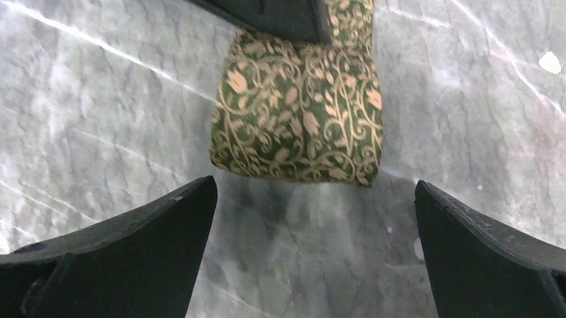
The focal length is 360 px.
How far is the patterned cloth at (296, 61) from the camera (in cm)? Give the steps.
Actual size ≈ 5.2 cm
Edges: (227, 58), (374, 66)
Apparent size = sqrt((374 - 227)^2 + (66 - 58)^2) = 147 px
Depth = focal length * actual size / apparent size = 360 * 5.2 / 147 = 12.7 cm
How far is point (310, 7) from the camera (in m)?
0.136
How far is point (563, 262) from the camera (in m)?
0.069
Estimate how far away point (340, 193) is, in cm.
15.9
